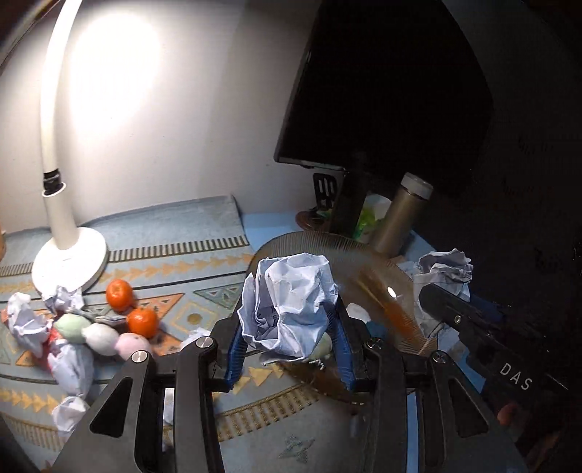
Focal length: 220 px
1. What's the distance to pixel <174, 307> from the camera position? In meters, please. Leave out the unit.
0.259
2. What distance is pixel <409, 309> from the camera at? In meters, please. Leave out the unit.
0.314
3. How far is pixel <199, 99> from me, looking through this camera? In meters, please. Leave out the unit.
0.292
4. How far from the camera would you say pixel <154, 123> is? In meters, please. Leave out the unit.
0.278
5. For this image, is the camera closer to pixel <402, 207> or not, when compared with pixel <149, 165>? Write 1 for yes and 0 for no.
0
